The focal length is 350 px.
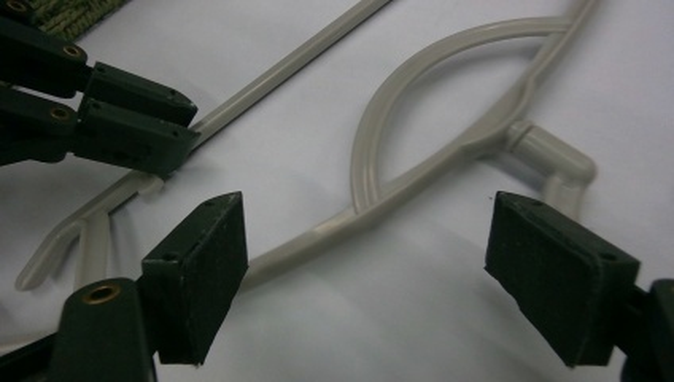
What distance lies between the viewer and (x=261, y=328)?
117 millimetres

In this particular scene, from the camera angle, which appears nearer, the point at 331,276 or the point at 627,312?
the point at 627,312

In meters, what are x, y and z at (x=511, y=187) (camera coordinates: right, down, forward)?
(0.063, -0.001, 0.124)

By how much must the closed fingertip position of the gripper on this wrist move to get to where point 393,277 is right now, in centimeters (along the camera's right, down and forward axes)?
(1.0, 2.3, 0.5)

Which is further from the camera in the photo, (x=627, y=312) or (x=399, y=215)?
(x=399, y=215)

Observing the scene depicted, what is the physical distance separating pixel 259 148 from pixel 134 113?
0.05m

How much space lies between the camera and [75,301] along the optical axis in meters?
0.06

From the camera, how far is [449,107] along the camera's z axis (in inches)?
5.71

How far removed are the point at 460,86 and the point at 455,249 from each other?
73mm

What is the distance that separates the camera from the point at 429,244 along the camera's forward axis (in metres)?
0.12

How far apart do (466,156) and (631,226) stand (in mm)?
56

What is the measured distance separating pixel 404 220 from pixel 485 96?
0.217ft

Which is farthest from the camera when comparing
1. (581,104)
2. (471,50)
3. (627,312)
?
(471,50)

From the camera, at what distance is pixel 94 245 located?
138mm

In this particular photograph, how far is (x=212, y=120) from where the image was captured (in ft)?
0.52

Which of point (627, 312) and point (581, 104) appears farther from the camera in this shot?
point (581, 104)

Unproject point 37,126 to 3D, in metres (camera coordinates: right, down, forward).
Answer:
(-0.094, -0.020, 0.108)

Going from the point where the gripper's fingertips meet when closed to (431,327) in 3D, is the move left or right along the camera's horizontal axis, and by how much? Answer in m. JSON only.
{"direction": "right", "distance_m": 0.021}

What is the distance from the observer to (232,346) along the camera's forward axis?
0.12 metres

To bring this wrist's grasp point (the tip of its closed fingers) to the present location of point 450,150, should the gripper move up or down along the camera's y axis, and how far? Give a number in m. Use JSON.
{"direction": "up", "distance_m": 0.022}

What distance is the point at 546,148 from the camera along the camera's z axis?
0.397ft

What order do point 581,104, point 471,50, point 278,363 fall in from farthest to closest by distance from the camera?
point 471,50 > point 581,104 > point 278,363

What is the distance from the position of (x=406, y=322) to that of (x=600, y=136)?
0.10 metres

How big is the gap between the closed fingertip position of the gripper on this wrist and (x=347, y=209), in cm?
1.7

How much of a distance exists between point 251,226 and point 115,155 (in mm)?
59

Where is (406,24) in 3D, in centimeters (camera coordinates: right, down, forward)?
(3.5, -8.3, 17.3)

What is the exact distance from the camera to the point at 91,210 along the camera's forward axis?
146 millimetres
